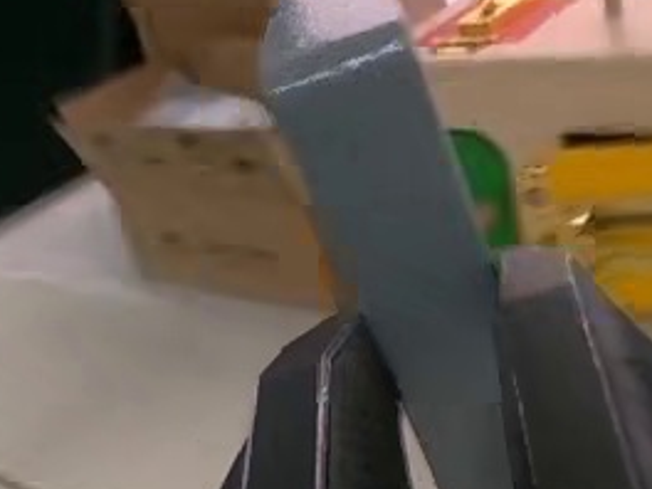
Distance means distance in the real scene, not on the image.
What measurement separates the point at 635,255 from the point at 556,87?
72mm

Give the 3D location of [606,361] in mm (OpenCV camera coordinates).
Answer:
(21, 9, 72)

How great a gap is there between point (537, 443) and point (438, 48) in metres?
0.359

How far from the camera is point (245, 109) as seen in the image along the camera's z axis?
542mm

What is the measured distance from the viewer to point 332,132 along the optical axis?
3.62 inches

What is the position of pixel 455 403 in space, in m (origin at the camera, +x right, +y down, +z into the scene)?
(0.013, 0.016, 0.098)

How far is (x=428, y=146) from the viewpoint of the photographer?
0.092 meters

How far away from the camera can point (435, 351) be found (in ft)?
0.318

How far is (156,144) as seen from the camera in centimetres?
51.1

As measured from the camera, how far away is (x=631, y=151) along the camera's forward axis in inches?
14.14

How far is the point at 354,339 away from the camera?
3.71 inches

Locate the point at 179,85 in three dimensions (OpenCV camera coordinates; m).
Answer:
(-0.088, -0.096, 0.599)

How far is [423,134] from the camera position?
9.2 cm

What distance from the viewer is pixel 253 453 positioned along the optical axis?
7.7 cm
